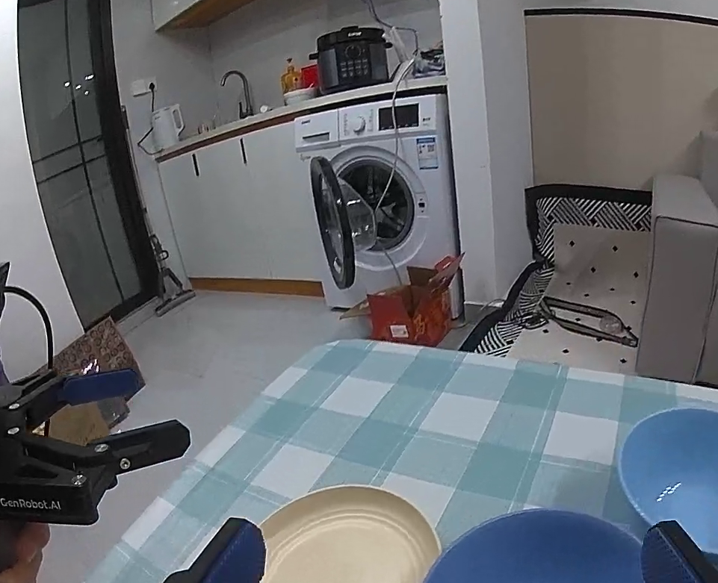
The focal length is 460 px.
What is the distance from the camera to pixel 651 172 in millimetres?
1536

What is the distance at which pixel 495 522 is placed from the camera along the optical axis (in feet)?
0.920

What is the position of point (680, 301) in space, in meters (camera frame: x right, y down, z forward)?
(0.825, -0.013, 0.987)

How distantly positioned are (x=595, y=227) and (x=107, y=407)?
207.9cm

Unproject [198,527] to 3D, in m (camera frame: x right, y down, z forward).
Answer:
(-0.191, 0.246, 0.439)

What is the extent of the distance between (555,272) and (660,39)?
3.802 feet

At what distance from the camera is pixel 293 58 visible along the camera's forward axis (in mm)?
2322

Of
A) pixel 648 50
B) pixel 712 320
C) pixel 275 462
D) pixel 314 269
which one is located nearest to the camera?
pixel 275 462

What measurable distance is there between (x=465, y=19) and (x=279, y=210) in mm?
1180

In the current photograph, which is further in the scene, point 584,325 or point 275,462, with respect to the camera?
point 584,325

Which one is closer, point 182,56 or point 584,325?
point 584,325

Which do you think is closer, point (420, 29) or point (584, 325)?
point (584, 325)

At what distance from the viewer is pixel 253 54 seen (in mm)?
2454

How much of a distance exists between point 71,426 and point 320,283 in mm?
1275

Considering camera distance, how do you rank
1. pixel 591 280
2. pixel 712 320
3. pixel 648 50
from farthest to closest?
pixel 591 280 > pixel 648 50 > pixel 712 320

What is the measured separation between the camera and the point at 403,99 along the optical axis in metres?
1.453

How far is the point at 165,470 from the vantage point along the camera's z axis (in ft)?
4.060

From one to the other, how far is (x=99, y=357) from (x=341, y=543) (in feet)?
5.258

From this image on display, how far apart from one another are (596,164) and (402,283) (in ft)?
3.104

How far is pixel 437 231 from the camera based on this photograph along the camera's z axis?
159.1 cm

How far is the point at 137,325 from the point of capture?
8.082 feet

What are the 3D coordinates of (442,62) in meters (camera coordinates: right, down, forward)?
(0.243, -0.820, 1.453)

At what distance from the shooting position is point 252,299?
7.760ft
